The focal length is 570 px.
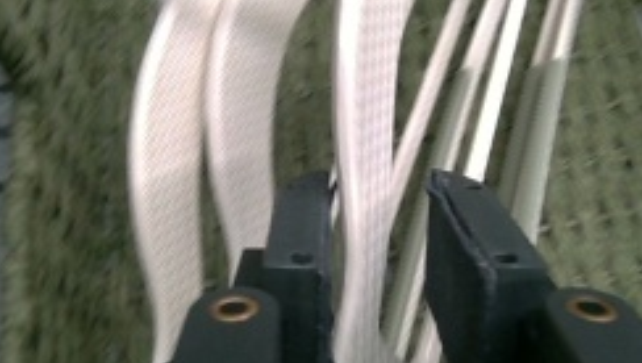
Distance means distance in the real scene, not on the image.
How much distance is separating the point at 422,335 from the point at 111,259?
11.2cm

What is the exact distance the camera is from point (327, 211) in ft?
0.30

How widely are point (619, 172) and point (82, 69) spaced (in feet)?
0.70

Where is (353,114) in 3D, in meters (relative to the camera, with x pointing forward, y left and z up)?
(0.094, -0.005, 0.011)

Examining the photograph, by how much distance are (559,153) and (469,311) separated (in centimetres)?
17.6

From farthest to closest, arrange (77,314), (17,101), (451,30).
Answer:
(451,30)
(77,314)
(17,101)

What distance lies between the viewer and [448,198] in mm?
99

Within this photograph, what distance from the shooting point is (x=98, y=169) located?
0.21 meters

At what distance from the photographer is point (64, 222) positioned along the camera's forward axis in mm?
168

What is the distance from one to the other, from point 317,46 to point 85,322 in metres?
0.14

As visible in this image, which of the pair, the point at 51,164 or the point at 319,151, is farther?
the point at 319,151

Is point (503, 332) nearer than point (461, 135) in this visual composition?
Yes

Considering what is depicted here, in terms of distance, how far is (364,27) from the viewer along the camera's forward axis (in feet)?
0.31

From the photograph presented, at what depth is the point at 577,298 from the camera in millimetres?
72

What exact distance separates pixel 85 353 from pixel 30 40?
9.4cm

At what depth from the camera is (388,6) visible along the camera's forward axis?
100 mm

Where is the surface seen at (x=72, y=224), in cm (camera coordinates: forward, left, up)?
(17.6, 7.7, -1.3)

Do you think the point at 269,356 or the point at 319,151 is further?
the point at 319,151

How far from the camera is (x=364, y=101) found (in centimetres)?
9.6

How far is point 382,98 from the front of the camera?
0.10 meters

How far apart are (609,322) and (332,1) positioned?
21.6 cm

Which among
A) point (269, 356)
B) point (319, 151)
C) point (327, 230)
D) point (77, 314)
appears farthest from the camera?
point (319, 151)

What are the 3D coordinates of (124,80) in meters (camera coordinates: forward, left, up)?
(0.233, 0.080, 0.041)
